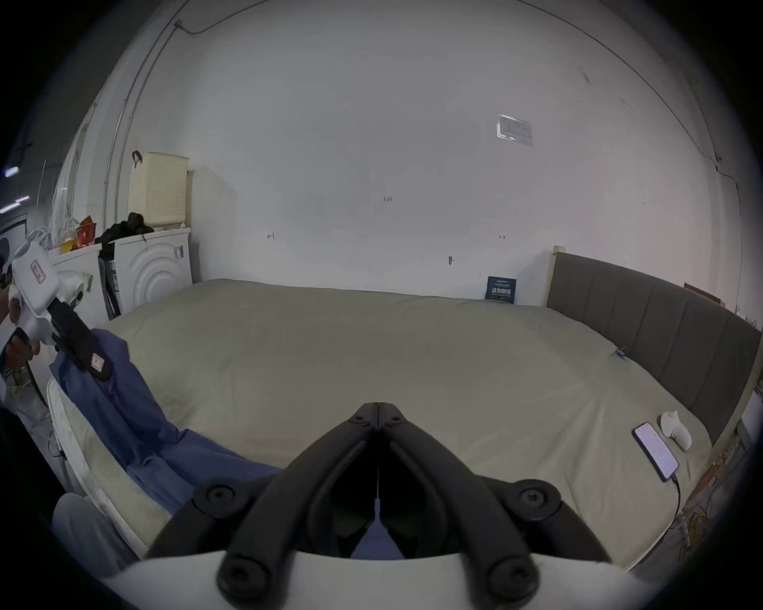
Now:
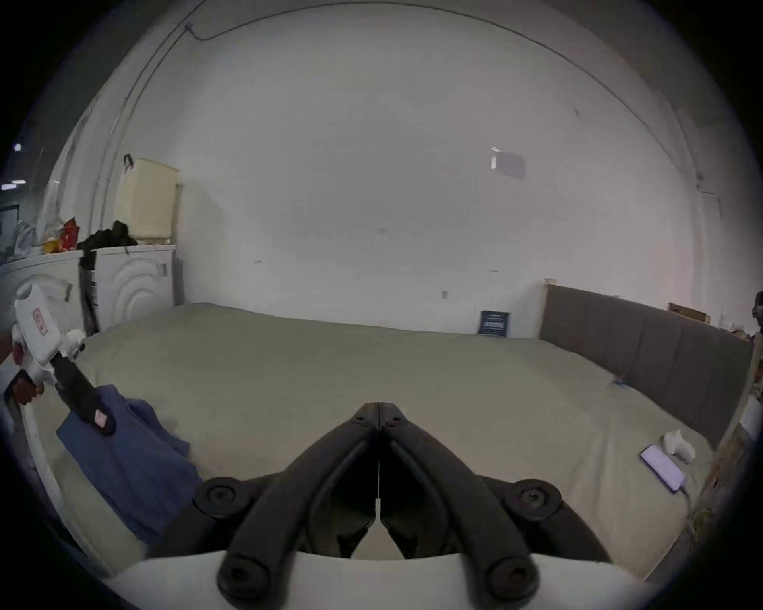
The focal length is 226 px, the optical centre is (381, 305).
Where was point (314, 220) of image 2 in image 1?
[321, 193]
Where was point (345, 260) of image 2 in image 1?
[352, 230]
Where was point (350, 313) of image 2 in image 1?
[359, 281]
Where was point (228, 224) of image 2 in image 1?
[239, 203]
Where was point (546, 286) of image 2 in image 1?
[555, 254]
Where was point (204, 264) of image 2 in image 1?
[219, 243]
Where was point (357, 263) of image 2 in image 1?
[364, 232]
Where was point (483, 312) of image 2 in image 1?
[490, 278]
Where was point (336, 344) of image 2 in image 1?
[343, 308]
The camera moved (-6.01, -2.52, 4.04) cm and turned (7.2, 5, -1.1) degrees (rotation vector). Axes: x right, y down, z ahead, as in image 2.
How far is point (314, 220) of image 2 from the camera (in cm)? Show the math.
Same point in image 1: (321, 193)
Lens distortion: too large to triangulate
Estimated depth ≈ 103.2 cm
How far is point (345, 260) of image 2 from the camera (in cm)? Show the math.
Same point in image 1: (352, 230)
Lens distortion: small
Corrected for the turn = (352, 230) rotated by (-7.2, -5, 1.1) degrees = (334, 259)
Parallax in x = 334 - 345 = -11 px
Pixels from centre = 334 - 381 = -47 px
Depth = (focal length · move right - pixels from centre · move ahead) / parallax = (226 · (-6.01) - (-47) · 4.04) / (-11) = (-1358.26 - (-189.88)) / (-11) = -1168.38 / (-11) = 106.2 cm
